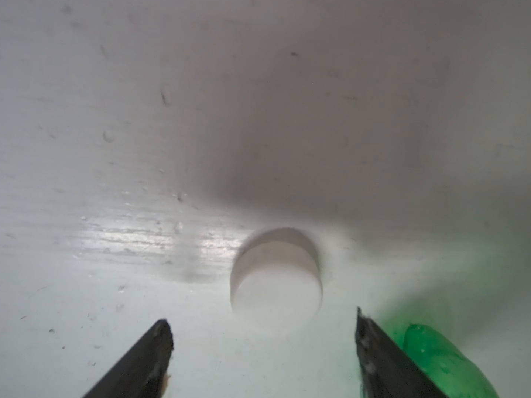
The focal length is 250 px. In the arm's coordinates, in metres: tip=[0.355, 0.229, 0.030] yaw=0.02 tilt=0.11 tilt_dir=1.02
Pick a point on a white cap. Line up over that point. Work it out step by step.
White cap: pixel (276, 279)
Where the gripper would land: (264, 303)
Gap right in the picture ≈ 0.005 m
Gap up in the picture ≈ 0.011 m
Picture right, in the arm's axes = (cos(yaw), sin(yaw)) = (cos(0.02), sin(0.02)) = (1.000, 0.020)
Picture up, in the arm's axes = (-sin(yaw), cos(yaw)) = (-0.020, 1.000)
Move = gap right × picture right + gap up × picture up = 0.005 × (1.000, 0.020) + 0.011 × (-0.020, 1.000) = (0.005, 0.011) m
New position = tip + move = (0.355, 0.229) + (0.005, 0.011) = (0.360, 0.240) m
Distance to move = √(0.005² + 0.011²) = 0.012 m
Lined up to begin with (within 0.02 m)? 0.012 < 0.02, so yes
